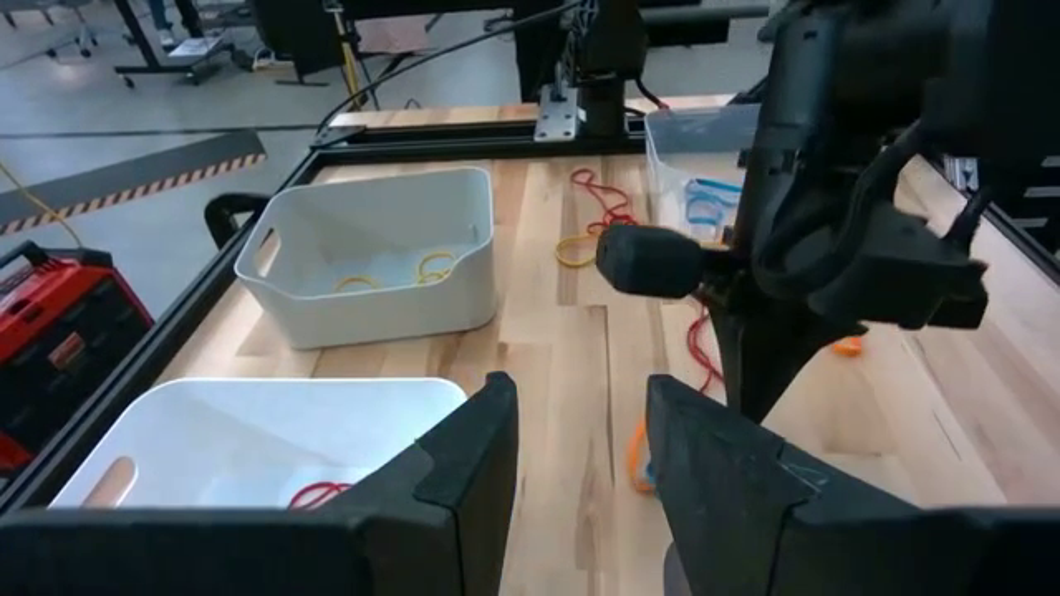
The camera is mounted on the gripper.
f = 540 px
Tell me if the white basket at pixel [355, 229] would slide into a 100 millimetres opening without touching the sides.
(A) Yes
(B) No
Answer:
(B)
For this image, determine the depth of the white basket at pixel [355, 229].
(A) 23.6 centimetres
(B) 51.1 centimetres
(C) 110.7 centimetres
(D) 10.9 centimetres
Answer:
(B)
